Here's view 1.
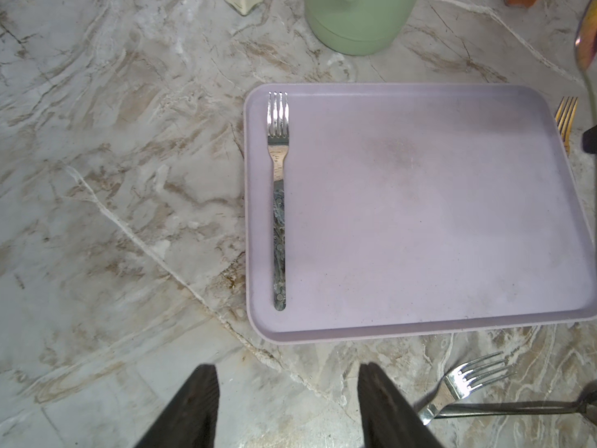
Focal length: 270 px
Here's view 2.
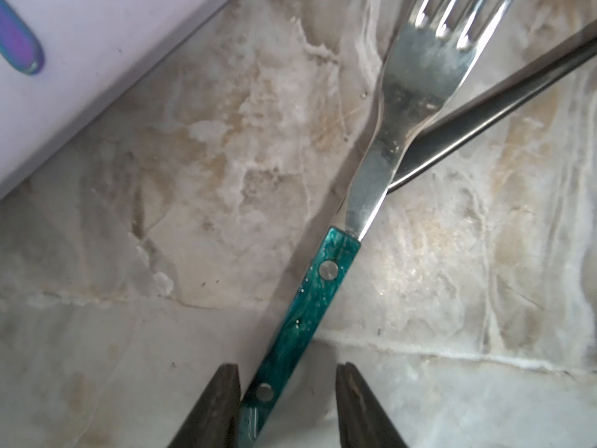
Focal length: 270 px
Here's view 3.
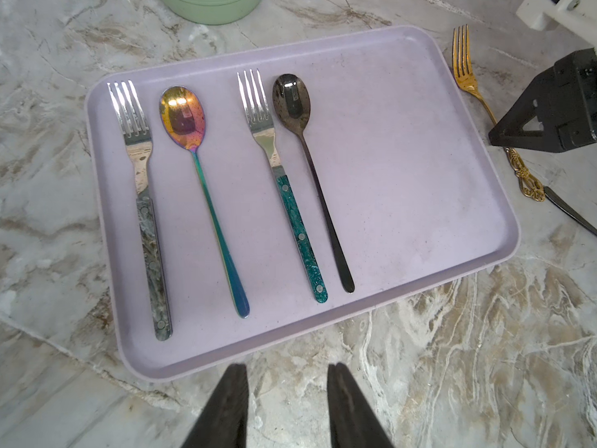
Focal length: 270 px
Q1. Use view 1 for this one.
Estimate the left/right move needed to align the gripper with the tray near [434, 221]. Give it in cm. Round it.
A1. Right: 16 cm

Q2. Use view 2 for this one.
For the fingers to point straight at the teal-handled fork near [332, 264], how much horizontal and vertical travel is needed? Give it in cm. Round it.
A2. Right: 1 cm; up: 3 cm

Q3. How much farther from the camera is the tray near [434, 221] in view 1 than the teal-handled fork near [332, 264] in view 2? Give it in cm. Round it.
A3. 21 cm

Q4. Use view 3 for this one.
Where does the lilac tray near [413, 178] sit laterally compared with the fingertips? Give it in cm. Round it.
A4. Right: 13 cm

